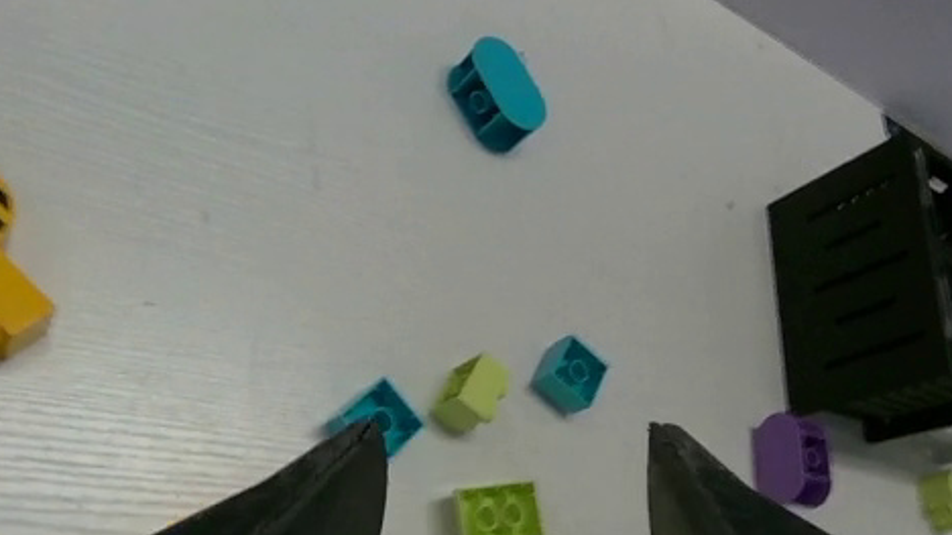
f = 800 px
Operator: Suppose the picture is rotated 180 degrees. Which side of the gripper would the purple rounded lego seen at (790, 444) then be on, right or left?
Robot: left
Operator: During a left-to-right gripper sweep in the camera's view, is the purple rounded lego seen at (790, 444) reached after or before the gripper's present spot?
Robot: after
